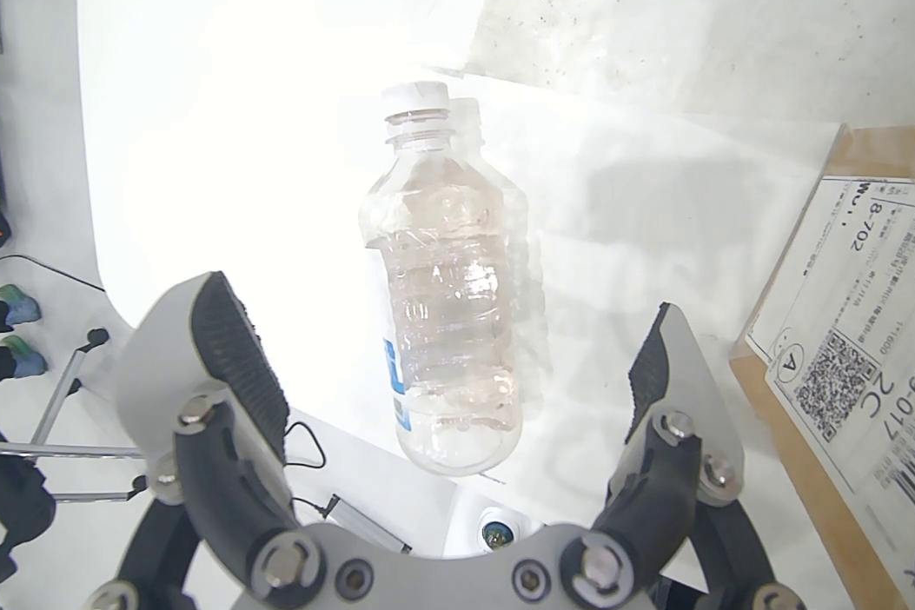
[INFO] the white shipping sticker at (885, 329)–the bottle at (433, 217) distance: 6 inches
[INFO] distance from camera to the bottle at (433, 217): 7 inches
